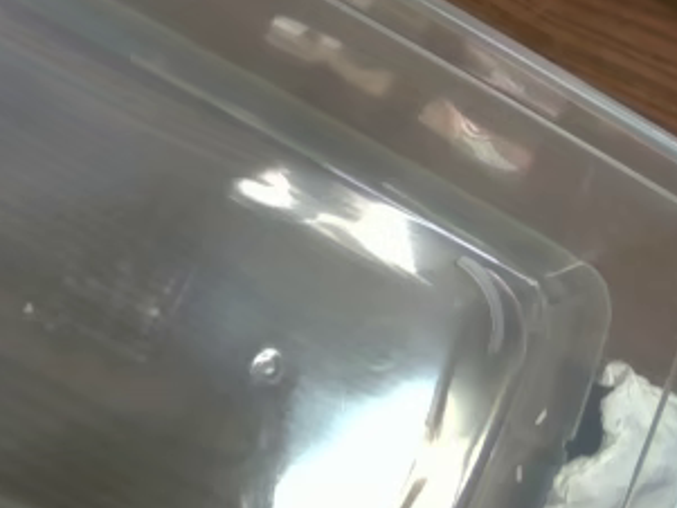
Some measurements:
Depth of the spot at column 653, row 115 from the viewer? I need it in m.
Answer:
0.334 m
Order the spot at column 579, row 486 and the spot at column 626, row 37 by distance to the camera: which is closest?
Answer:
The spot at column 579, row 486
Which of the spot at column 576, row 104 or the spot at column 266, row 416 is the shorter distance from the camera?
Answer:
The spot at column 576, row 104
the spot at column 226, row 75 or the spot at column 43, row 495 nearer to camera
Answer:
The spot at column 43, row 495
